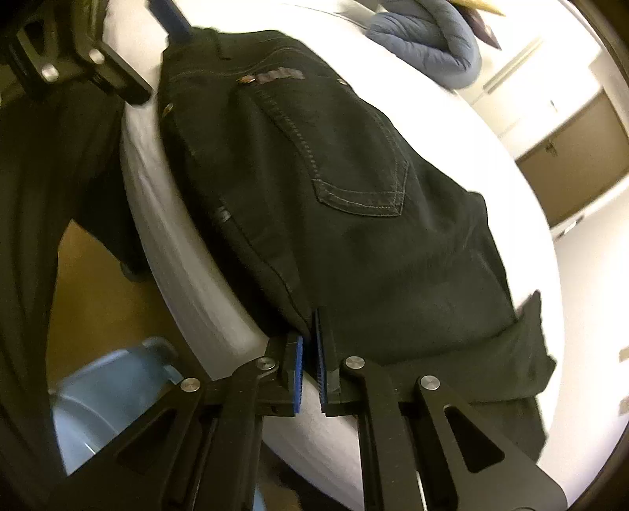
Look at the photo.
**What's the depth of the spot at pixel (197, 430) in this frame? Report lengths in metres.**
about 0.051 metres

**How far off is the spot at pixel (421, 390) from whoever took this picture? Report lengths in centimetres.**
about 6.4 centimetres

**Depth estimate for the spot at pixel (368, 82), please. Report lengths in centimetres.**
about 45.1 centimetres

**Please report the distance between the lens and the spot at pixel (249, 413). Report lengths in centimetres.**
about 5.6 centimetres

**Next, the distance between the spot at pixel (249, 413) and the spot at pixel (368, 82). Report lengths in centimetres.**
about 62.2 centimetres

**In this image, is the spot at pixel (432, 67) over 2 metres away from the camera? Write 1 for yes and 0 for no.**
0

